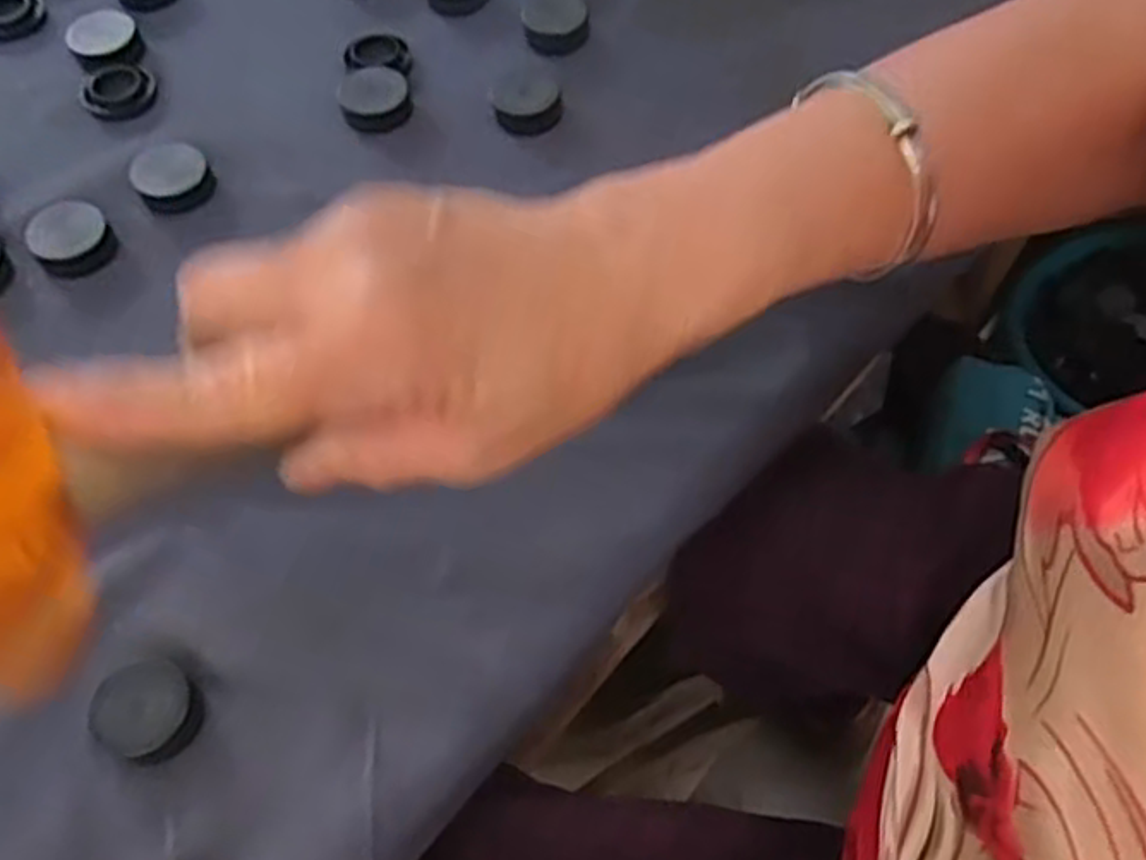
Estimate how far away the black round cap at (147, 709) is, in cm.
35.5
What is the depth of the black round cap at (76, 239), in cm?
45.9
